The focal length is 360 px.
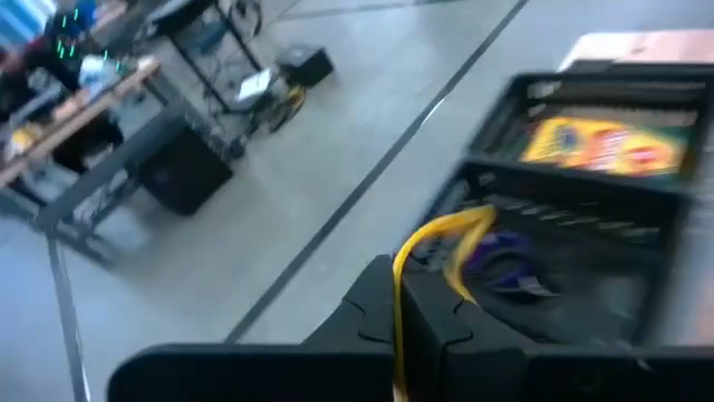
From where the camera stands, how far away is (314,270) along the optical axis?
169.1cm

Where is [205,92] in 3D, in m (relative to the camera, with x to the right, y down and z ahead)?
(-1.443, -1.058, 3.367)

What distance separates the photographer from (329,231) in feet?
5.952

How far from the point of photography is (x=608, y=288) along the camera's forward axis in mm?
240

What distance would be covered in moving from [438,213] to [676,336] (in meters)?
0.163

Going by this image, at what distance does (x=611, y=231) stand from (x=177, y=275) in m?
2.285

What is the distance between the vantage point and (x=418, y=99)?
7.258 ft

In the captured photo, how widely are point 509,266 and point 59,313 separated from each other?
3020mm

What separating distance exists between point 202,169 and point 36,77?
1.180m

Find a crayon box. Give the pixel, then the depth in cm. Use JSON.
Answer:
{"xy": [608, 145], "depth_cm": 30.0}

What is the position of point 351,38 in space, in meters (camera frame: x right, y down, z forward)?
(-0.073, -1.514, 3.275)

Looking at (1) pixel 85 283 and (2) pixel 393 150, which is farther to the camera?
(1) pixel 85 283

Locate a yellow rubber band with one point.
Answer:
(446, 240)

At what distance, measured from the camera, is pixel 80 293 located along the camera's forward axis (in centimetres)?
245.0

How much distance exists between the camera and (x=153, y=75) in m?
2.305

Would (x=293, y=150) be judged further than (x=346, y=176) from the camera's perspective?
Yes

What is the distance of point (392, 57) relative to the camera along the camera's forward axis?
2.721 meters

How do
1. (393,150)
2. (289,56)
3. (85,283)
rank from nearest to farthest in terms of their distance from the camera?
(393,150), (85,283), (289,56)

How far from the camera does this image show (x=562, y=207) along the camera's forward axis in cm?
28.0
